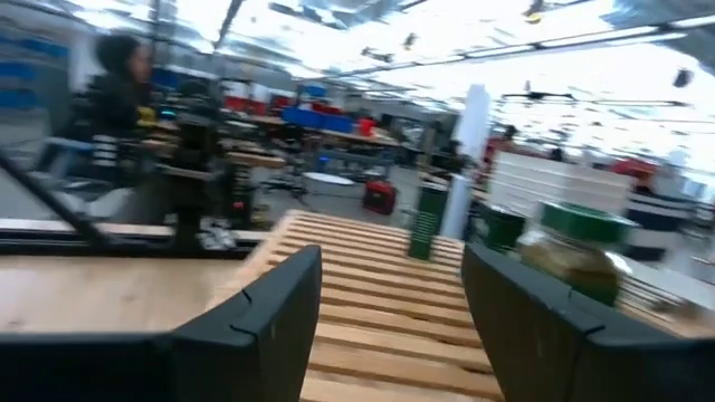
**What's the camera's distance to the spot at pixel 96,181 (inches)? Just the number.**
79

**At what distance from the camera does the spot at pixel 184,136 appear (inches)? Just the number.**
21

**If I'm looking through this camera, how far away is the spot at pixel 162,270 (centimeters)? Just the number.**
61

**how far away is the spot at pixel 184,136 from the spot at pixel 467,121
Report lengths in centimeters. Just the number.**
422

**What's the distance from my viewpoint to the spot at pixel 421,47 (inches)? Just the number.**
190

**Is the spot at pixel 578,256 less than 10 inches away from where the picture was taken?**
yes

